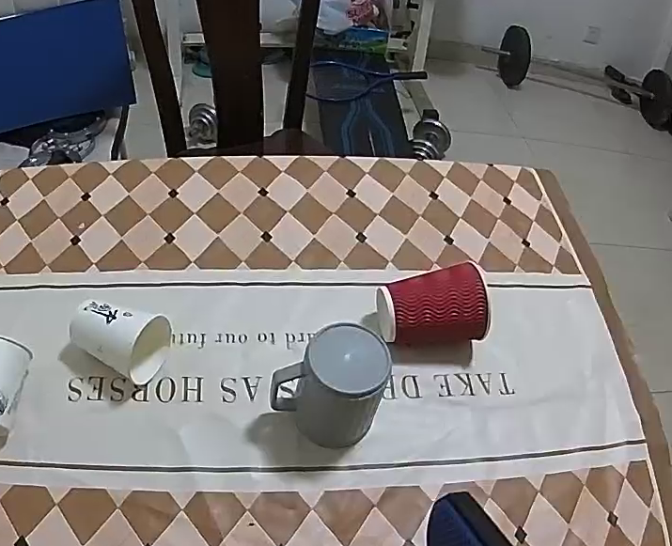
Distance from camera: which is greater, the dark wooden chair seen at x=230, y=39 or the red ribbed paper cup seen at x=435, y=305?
The dark wooden chair.
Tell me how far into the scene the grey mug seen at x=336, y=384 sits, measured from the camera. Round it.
48 centimeters.
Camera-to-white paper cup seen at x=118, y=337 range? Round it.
51 centimeters.
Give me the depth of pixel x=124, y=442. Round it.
51 centimeters.
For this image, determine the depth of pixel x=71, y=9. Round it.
117 centimeters.
